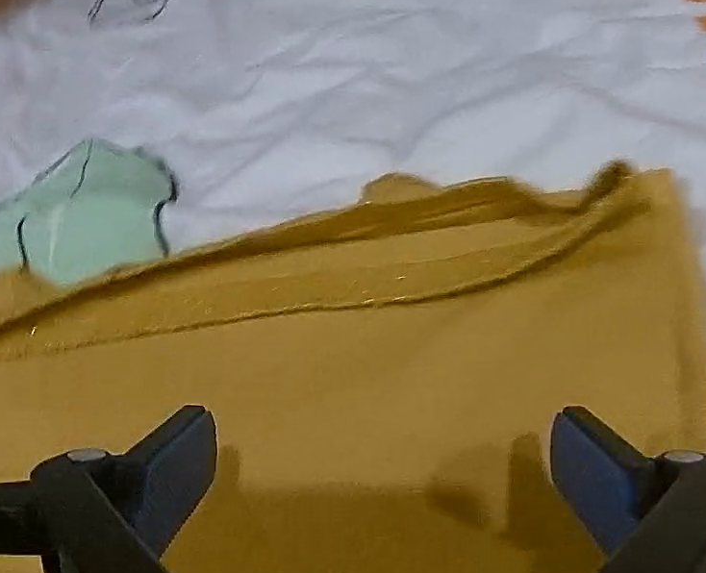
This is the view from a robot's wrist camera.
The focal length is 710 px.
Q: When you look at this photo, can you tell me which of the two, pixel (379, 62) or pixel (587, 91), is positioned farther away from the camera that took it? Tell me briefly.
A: Pixel (379, 62), it's more distant.
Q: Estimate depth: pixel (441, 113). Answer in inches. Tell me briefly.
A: 12.8 in.
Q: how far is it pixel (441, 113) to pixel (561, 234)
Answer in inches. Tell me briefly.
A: Straight line: 4.5 in.
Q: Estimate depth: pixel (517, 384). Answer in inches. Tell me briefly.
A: 8.2 in from the camera.
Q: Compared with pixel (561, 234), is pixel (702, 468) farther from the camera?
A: no
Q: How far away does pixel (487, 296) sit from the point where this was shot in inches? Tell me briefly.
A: That's 9.3 in.
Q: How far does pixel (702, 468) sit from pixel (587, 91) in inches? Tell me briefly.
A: About 9.6 in, straight-line.
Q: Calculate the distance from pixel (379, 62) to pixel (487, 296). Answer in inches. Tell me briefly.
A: I get 7.7 in.
